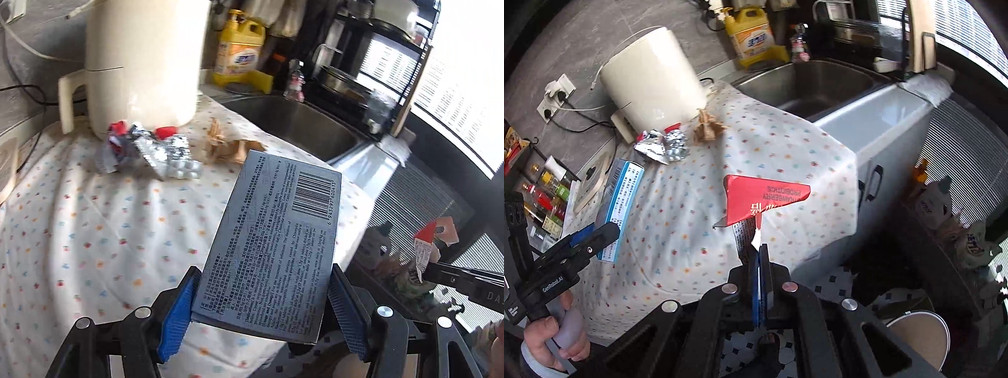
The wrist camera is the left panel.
Before I do anything, I need to know how wide the blue-grey medicine box near (277,241) is. Report lengths in inches. Answer: 2.4
Could you tell me how far apart the blue-grey medicine box near (277,241) and the pill blister near (183,168) really are? Report lengths in inches. Answer: 7.9
Looking at this photo, what's the depth of the blue-grey medicine box near (277,241)? Report lengths in inches. Answer: 4.3
Now find how far the flowered tablecloth near (82,241) is from the cream air fryer near (143,52). Report lengths in inches. Answer: 10.1
